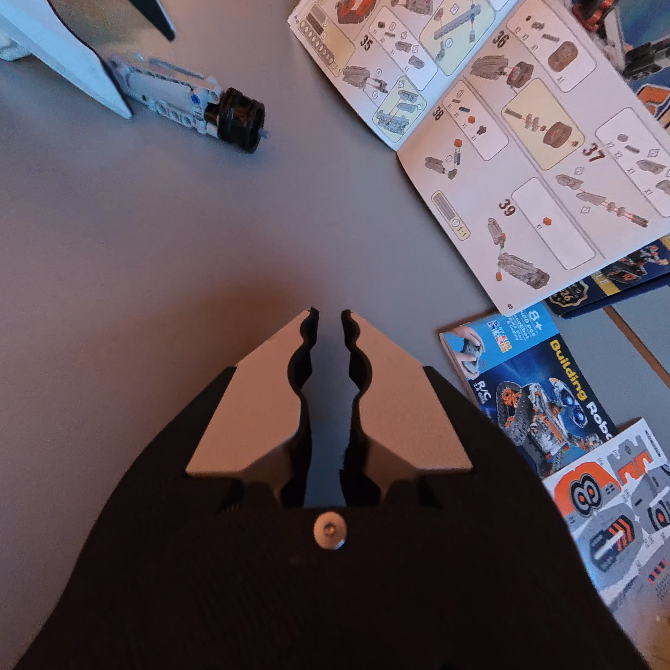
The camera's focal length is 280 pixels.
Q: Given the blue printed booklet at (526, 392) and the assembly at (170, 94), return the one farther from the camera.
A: The blue printed booklet.
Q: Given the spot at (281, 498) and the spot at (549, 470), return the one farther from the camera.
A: The spot at (549, 470).
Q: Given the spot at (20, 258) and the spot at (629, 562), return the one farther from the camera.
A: The spot at (629, 562).
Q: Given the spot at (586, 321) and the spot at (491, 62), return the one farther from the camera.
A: The spot at (586, 321).
